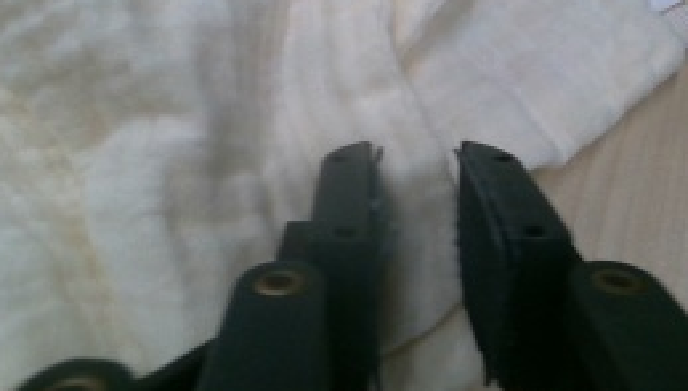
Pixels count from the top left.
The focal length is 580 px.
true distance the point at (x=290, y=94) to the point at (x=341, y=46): 0.013 metres
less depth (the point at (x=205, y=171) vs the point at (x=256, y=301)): The point at (x=256, y=301)
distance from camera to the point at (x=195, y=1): 0.105 metres
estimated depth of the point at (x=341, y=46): 0.107 metres
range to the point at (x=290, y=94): 0.105 metres
